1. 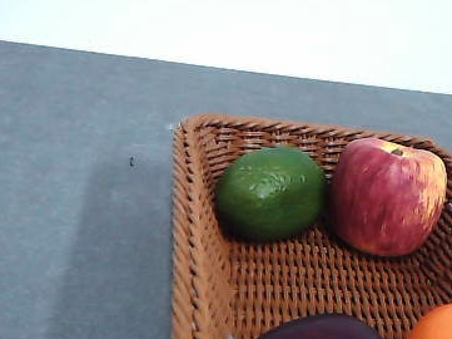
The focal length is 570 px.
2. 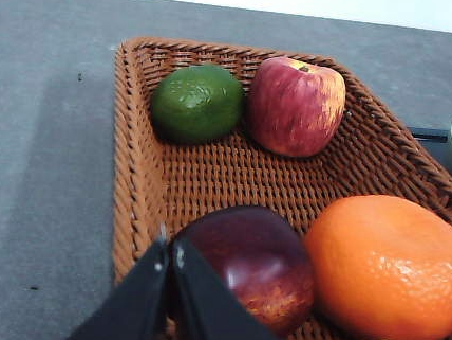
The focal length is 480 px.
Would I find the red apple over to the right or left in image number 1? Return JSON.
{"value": "right"}
